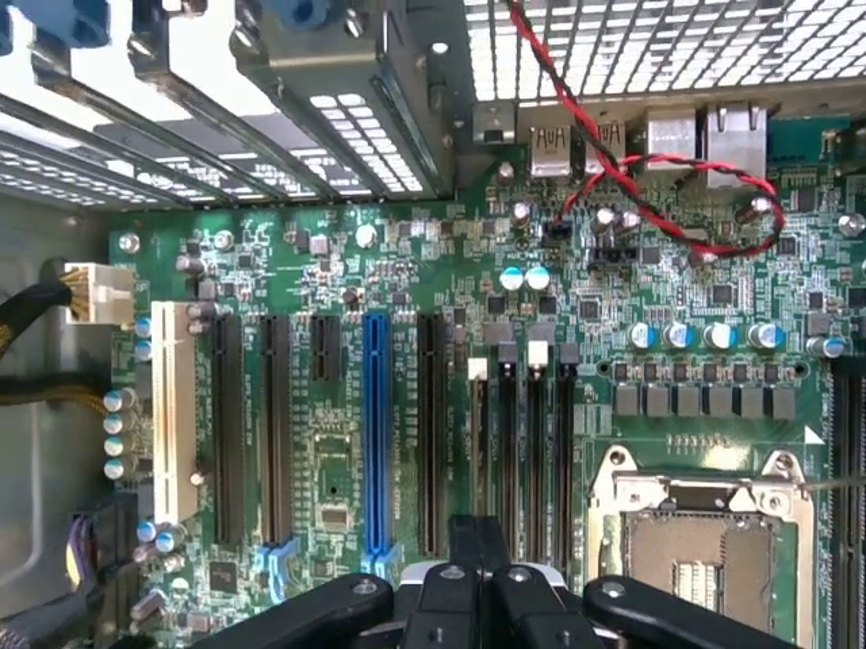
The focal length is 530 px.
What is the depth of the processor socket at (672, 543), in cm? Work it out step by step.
Physical span: about 7.7 cm
Edge pixels: (588, 541), (814, 548)
Span in pixels = sqrt((814 - 588)^2 + (548 - 541)^2) = 226 px
Depth = focal length * physical span / span in pixels = 530 * 7.7 / 226 = 18.1 cm
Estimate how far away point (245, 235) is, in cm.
21.3
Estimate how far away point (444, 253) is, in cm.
20.2
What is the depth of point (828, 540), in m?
0.18
